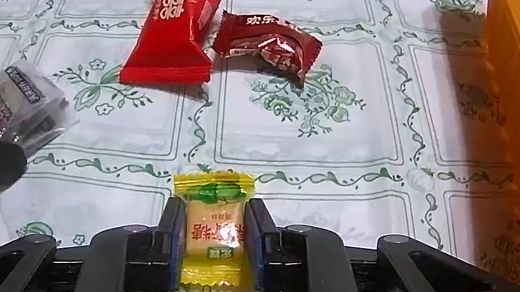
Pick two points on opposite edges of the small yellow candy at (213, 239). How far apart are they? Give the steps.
True size ≈ 4.1 cm
Edge pixels: (213, 171), (213, 289)
Apparent size = 289 - 171 = 118 px
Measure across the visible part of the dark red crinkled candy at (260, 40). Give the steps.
True size ≈ 5.1 cm
Edge pixels: (220, 27), (316, 58)
Apparent size = sqrt((316 - 220)^2 + (58 - 27)^2) = 101 px
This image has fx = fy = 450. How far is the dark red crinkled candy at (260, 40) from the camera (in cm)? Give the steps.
Distance = focal length * true size / apparent size = 450 * 5.1 / 101 = 22.7 cm
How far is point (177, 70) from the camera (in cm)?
20.5
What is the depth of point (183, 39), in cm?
20.0
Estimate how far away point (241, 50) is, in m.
0.210
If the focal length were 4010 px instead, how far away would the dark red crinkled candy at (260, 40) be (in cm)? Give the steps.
Distance = focal length * true size / apparent size = 4010 * 5.1 / 101 = 202.5 cm
